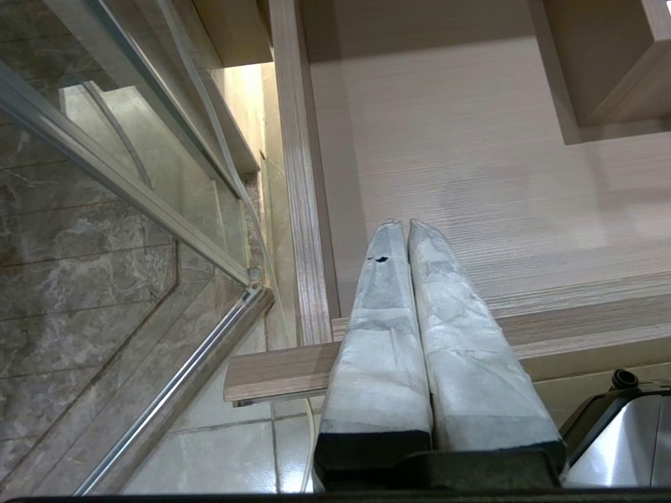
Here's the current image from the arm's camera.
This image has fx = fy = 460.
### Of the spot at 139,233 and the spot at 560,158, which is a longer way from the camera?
spot at 139,233

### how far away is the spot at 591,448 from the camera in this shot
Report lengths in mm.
336

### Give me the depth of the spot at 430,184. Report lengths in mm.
397

